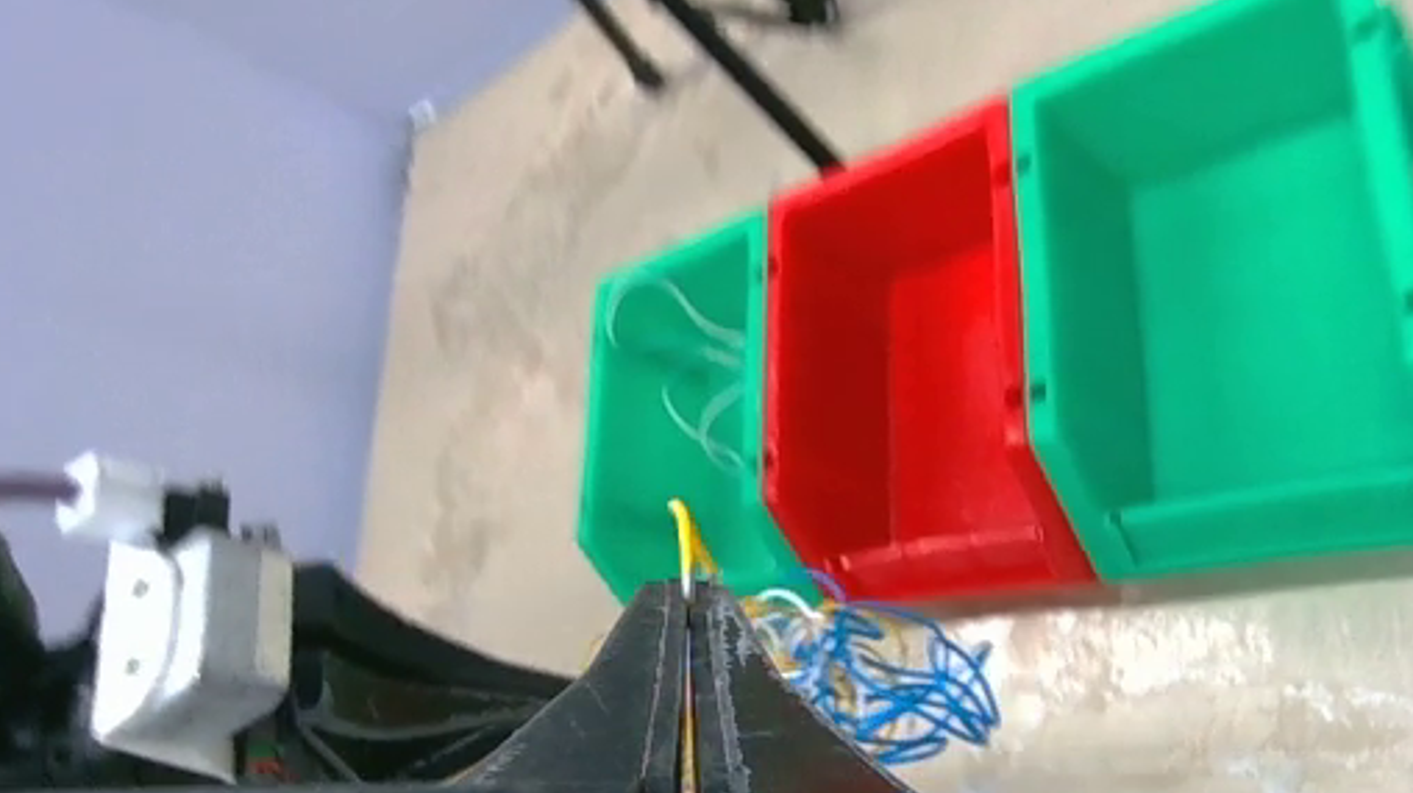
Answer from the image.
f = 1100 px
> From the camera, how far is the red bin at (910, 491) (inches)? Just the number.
19.3
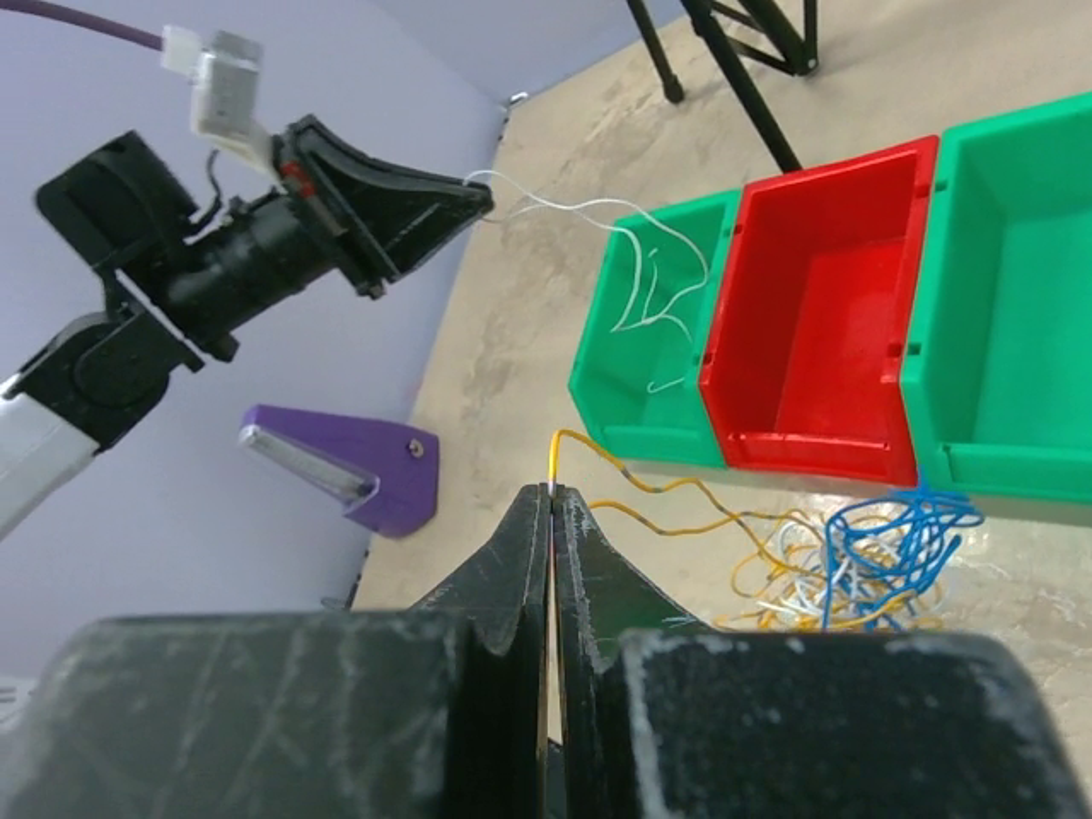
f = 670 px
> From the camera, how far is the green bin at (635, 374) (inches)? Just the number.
21.0
